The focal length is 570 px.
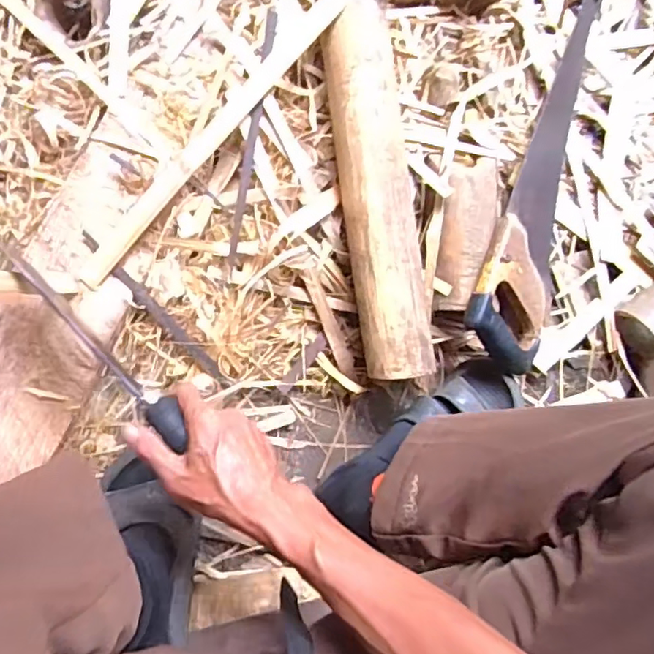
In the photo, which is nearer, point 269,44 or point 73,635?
point 73,635

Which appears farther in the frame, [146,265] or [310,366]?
[310,366]

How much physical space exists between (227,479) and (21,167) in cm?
42.8

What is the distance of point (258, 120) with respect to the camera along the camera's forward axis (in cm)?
57.7

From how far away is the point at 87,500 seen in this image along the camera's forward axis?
1.345ft

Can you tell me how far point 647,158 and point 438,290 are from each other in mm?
346

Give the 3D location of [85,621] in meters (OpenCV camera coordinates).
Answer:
(-0.134, 0.163, 0.326)

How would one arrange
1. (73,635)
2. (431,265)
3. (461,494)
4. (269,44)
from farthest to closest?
1. (431,265)
2. (269,44)
3. (461,494)
4. (73,635)

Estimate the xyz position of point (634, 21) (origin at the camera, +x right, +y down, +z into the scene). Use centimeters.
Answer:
(39.6, -39.3, 70.6)

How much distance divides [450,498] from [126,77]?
1.755ft

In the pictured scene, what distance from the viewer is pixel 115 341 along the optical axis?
0.604m

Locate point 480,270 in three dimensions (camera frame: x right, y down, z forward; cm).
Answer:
(17.1, -6.3, 62.1)

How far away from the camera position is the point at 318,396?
669 mm

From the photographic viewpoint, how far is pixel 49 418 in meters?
0.593

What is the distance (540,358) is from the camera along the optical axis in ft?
2.239

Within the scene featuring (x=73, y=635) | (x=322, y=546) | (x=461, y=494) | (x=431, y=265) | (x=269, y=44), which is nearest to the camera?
(x=73, y=635)

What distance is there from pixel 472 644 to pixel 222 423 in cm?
23.0

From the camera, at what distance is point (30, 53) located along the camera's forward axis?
627 mm

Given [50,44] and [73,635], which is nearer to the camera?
[73,635]

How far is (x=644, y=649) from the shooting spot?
33.2 cm

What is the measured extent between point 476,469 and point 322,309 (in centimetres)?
24.8

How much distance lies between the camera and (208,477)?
42.7 cm

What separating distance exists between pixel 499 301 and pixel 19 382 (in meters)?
0.506
